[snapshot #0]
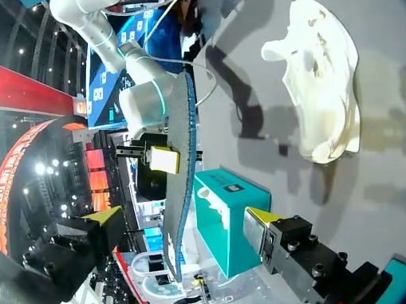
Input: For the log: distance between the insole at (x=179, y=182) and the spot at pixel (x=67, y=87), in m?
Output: 7.42 meters
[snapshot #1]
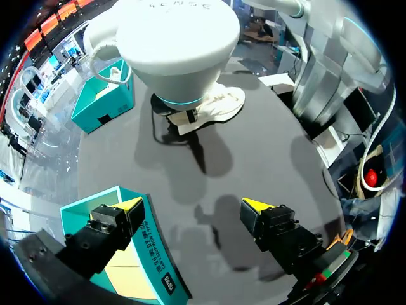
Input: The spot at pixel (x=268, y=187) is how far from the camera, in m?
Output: 0.35 meters
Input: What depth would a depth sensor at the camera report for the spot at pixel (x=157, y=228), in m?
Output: 0.33 meters
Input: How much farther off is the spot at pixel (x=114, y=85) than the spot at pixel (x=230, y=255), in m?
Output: 0.21 meters
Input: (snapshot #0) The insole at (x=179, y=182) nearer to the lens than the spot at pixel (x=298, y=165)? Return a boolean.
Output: true
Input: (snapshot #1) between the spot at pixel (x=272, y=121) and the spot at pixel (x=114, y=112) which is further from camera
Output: the spot at pixel (x=114, y=112)
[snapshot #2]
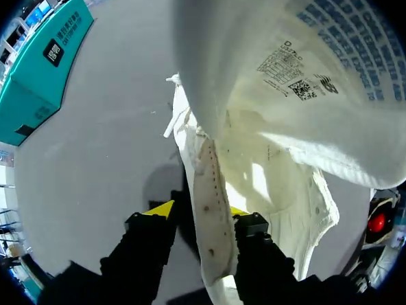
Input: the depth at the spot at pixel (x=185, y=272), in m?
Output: 0.14 meters
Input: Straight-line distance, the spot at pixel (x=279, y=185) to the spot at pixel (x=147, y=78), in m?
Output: 0.21 meters
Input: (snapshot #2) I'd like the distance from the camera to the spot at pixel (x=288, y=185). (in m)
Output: 0.14 meters
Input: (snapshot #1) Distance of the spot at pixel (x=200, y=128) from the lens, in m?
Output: 0.45 meters
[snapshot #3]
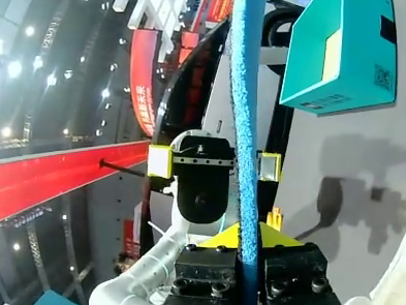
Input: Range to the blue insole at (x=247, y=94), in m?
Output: 0.07 meters
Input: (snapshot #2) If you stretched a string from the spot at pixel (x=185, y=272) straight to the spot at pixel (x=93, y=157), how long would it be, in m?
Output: 0.19 meters
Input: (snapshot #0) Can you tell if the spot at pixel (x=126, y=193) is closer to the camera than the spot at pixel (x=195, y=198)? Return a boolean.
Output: false
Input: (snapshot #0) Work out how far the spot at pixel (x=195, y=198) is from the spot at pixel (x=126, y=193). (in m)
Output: 6.84 meters
